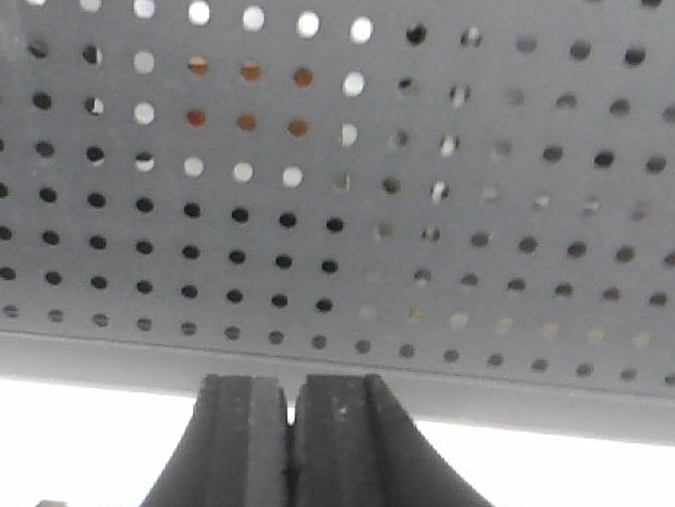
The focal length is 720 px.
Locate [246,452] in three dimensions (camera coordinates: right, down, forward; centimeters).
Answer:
(-1.1, 2.4, 8.8)

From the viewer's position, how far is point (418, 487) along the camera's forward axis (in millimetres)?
80

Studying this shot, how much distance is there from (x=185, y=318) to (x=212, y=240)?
1.33 inches

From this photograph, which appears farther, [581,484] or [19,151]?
[581,484]

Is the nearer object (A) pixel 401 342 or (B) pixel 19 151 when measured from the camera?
(B) pixel 19 151

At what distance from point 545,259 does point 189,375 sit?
0.134 meters

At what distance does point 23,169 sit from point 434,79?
135mm

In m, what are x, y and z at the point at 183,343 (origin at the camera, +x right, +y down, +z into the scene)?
(-0.057, 0.033, 0.262)

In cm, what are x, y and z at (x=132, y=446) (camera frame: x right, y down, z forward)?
(-7.4, 7.0, 25.8)

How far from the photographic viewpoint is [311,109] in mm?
222

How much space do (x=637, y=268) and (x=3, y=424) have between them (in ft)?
0.747

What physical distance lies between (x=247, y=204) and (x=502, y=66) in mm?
90

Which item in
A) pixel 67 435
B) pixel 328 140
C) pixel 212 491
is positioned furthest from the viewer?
pixel 67 435

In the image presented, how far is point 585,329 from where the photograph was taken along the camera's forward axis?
260 mm

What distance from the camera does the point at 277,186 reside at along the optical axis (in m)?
0.234

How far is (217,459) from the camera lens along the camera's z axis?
8.7 cm

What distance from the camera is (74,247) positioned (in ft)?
0.797

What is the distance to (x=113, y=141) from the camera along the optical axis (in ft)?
0.743

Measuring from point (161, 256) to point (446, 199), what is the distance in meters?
0.098

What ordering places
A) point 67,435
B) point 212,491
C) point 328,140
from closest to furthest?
point 212,491
point 328,140
point 67,435

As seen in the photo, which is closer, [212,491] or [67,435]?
[212,491]

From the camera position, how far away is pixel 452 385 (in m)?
0.271

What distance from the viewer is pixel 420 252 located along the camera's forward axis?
24.5 centimetres
